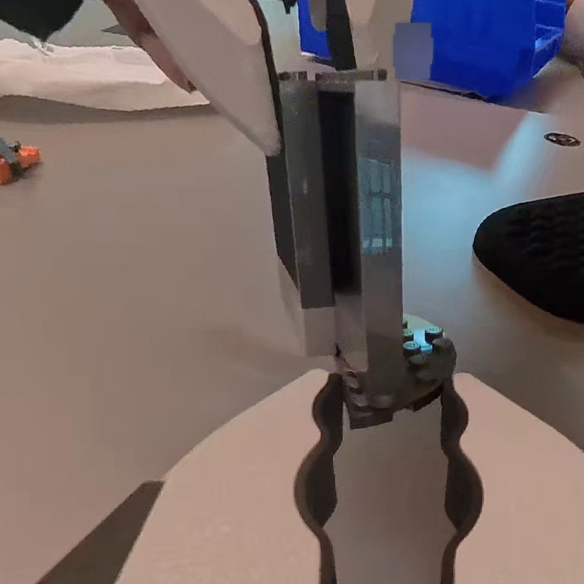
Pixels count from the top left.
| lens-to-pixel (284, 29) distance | 92.3 cm |
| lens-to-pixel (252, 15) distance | 13.6 cm |
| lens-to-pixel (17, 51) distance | 68.2 cm |
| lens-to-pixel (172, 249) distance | 38.6 cm |
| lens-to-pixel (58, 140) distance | 52.3 cm |
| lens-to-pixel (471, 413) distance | 10.5 cm |
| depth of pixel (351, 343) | 13.2 cm |
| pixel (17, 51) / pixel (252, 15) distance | 61.5 cm |
